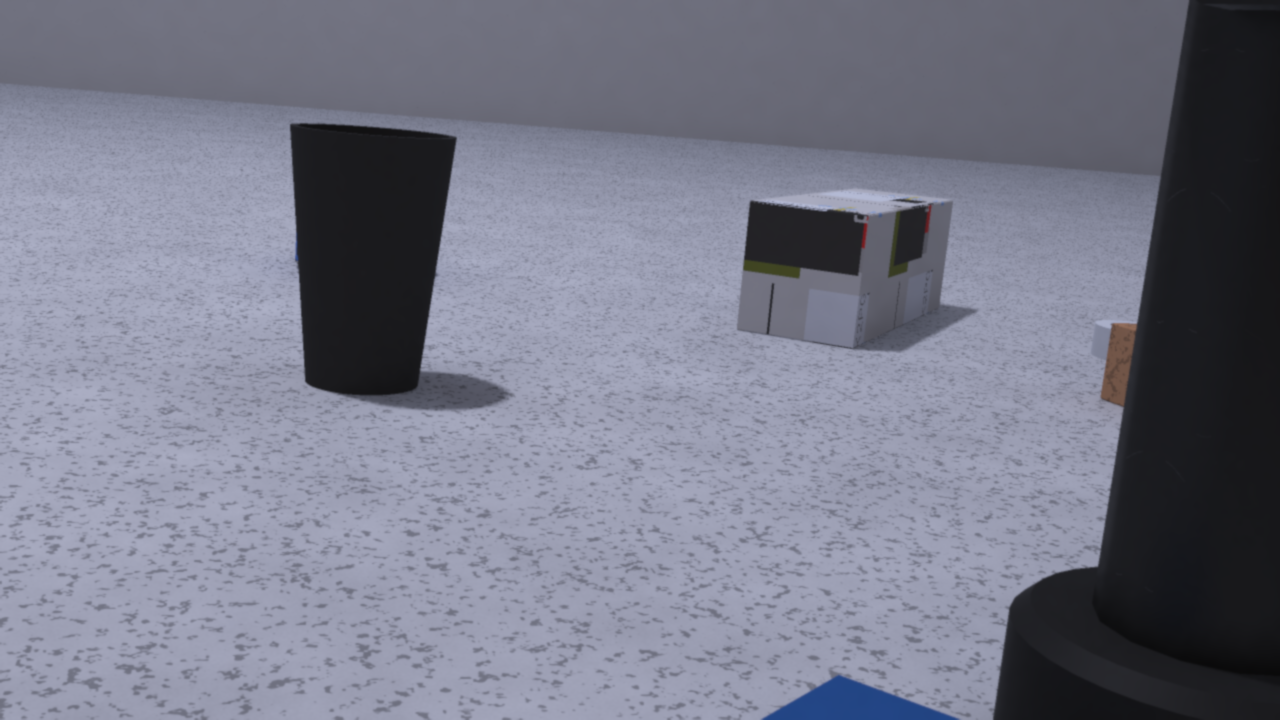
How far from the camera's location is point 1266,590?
10.79 inches

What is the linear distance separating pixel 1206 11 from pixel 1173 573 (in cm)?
11.1

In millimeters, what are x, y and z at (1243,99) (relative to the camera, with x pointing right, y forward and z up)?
(114, 264, 49)

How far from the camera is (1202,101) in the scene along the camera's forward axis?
272 mm

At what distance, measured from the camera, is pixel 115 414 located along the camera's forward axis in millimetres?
522

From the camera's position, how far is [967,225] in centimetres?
168.7

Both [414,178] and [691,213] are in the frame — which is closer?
[414,178]

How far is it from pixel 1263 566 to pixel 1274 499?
14 mm

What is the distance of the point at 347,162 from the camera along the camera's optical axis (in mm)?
556

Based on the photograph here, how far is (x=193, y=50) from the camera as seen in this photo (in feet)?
10.63

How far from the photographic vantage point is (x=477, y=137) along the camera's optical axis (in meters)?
2.68

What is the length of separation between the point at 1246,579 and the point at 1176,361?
0.04 metres

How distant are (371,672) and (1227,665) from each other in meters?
0.19

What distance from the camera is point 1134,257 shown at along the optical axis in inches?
58.08

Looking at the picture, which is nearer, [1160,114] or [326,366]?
[326,366]

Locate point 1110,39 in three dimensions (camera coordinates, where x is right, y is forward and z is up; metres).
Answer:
(1.260, 3.731, 0.858)

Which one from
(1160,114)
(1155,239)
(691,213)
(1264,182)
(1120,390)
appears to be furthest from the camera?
(1160,114)
